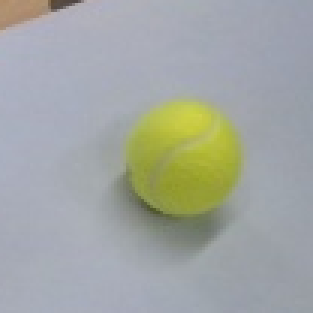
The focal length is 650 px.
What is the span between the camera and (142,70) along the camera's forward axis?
0.486 metres

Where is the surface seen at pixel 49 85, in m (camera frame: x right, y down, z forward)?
(-0.074, -0.048, 0.440)

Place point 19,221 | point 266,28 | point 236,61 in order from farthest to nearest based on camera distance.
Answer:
point 266,28 → point 236,61 → point 19,221

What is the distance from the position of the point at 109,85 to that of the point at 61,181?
105mm

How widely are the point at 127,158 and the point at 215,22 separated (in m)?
0.235

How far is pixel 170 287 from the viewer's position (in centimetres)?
35.3

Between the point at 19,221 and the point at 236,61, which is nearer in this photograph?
the point at 19,221

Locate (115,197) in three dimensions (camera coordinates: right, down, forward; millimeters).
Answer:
(-25, 24, 388)

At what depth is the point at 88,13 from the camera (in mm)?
518

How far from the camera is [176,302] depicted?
348mm

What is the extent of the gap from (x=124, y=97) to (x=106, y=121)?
0.032 meters

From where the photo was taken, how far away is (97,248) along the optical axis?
0.355m

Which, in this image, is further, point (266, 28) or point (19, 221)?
point (266, 28)

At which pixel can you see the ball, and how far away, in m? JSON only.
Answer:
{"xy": [181, 154], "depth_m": 0.354}

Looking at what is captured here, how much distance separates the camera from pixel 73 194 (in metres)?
0.378

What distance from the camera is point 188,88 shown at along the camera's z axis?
0.487m

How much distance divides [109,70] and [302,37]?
0.204m

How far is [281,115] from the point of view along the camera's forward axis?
1.638ft
